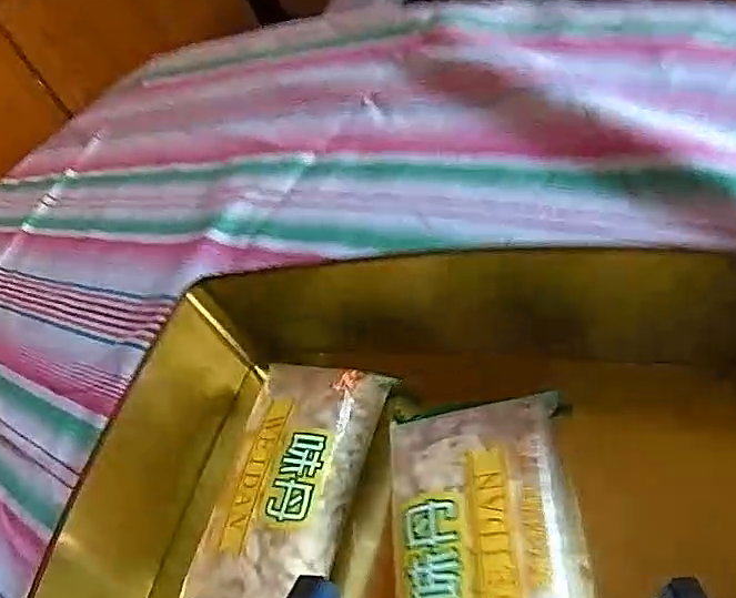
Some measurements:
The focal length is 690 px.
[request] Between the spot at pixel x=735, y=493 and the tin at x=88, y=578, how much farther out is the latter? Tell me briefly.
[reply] I'd say 49 millimeters.
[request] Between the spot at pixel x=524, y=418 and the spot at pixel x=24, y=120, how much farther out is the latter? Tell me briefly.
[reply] I'd say 598 millimeters.
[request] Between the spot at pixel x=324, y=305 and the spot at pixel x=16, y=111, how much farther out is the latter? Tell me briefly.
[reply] I'd say 531 millimeters.
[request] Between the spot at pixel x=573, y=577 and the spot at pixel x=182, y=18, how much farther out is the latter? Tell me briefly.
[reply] I'd say 815 millimeters.
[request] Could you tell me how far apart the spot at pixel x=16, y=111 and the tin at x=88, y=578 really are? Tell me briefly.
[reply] Straight line: 753 millimeters.
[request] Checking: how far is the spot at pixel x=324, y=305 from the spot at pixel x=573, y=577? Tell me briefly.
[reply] approx 132 millimeters
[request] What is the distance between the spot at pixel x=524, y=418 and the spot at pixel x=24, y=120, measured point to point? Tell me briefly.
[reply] About 826 millimeters, straight-line.
